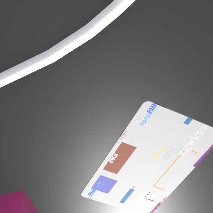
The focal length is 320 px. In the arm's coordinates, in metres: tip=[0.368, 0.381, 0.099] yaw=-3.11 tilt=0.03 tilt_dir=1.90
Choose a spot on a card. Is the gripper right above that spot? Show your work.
Card: pixel (151, 159)
Where the gripper would land: (94, 70)
Error right in the picture ≈ 0.035 m
Error up in the picture ≈ -0.060 m
Picture right, in the arm's axes = (cos(yaw), sin(yaw)) = (cos(-3.11), sin(-3.11)) = (-1.000, -0.032)
Picture up, in the arm's axes = (-sin(yaw), cos(yaw)) = (0.032, -1.000)
Move = error right × picture right + error up × picture up = 0.035 × (-1.000, -0.032) + (-0.060) × (0.032, -1.000) = (-0.037, 0.059) m
Target = tip + move = (0.368, 0.381) + (-0.037, 0.059) = (0.331, 0.440) m
Length of the move = √((-0.037)² + 0.059²) = 0.070 m
Lined up (within 0.02 m)? 0.070 ≥ 0.02, so no
